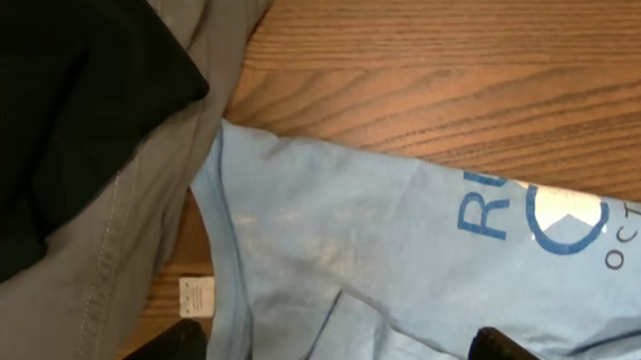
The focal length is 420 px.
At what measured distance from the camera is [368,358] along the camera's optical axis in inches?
10.86

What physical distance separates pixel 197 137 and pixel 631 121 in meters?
0.287

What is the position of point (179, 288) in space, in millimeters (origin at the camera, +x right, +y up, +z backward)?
(-92, -71, -278)

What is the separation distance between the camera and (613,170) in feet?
0.920

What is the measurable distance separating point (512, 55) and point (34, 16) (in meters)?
0.266

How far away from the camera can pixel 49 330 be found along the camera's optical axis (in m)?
0.207

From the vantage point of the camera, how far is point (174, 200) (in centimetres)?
23.3

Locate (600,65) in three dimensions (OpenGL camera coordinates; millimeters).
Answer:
(193, 79, -281)

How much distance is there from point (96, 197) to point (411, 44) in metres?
0.208

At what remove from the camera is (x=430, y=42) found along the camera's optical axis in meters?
0.280

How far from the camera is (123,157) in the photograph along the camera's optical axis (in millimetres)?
200

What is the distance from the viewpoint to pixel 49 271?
7.94 inches

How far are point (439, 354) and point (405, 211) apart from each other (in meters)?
0.096

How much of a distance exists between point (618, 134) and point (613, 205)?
0.163ft

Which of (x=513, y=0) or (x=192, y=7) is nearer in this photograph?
(x=192, y=7)

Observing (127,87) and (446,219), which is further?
(446,219)

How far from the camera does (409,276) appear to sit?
0.278 metres

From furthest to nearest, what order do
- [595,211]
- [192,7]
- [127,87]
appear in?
[595,211]
[192,7]
[127,87]

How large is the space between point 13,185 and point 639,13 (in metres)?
0.379

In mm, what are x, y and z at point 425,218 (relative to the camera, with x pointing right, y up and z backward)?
(70, -26, -278)

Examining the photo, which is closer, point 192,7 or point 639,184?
point 192,7

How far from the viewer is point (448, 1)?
280 millimetres

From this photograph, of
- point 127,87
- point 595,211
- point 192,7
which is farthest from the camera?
point 595,211
